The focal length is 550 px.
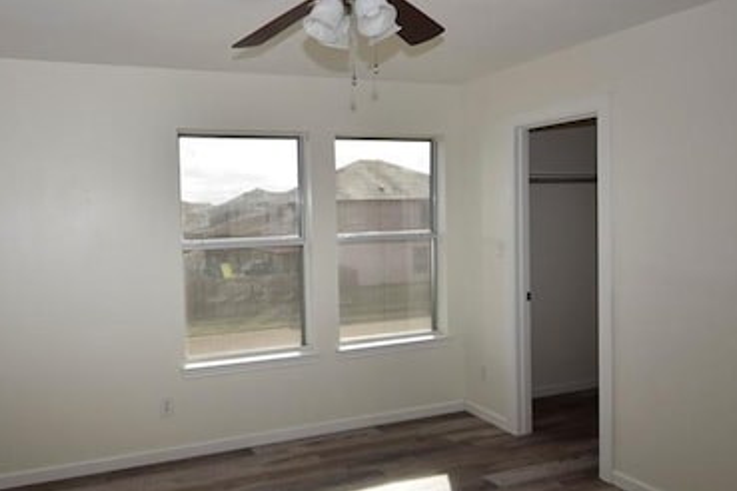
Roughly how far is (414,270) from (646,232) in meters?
1.61

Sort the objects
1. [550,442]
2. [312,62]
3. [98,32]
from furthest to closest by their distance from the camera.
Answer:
[550,442], [312,62], [98,32]

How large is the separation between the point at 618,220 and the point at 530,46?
3.55 ft

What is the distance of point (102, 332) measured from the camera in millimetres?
3093

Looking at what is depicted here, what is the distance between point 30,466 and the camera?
2.94 metres

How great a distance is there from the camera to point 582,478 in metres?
3.39

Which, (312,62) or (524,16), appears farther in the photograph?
(312,62)

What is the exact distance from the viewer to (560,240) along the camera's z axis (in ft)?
16.0

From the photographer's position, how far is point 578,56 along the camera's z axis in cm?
337

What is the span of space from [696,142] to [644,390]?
1.28m

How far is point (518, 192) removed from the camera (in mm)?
3883

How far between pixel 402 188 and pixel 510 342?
131 cm

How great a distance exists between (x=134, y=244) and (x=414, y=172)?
212cm

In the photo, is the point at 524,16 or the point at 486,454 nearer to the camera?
the point at 524,16

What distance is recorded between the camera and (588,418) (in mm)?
4387

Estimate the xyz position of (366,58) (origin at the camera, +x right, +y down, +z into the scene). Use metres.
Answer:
(-0.03, -1.13, 3.35)

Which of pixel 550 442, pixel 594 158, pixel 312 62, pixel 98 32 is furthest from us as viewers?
pixel 594 158

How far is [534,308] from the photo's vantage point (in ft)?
15.7

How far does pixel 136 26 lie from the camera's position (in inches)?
96.5

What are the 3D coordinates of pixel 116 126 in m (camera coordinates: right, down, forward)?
(-1.51, -0.71, 3.08)

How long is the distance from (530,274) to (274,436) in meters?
2.19

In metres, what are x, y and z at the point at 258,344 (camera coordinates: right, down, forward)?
(-0.77, 0.67, 3.70)

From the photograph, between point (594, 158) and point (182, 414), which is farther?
point (594, 158)
